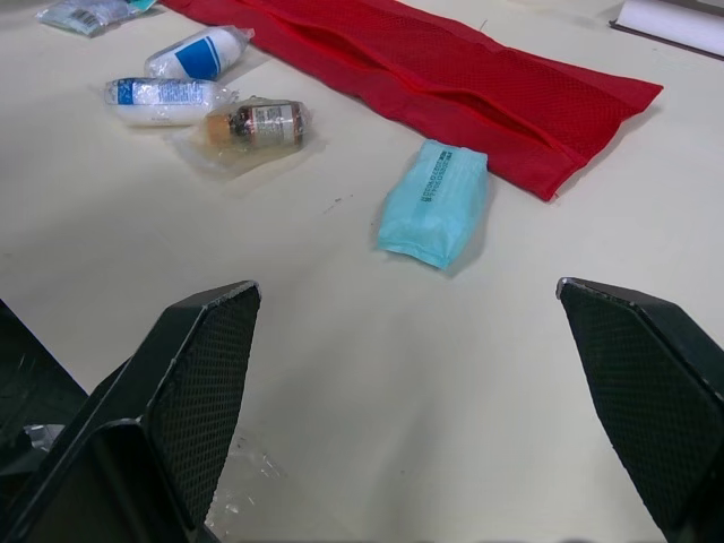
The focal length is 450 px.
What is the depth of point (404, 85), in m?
0.347
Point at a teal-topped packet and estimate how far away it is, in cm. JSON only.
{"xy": [436, 206], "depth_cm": 23.6}
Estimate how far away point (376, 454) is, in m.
0.163
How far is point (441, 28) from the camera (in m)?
0.415
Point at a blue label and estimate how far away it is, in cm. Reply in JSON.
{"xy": [197, 57], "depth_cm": 32.8}
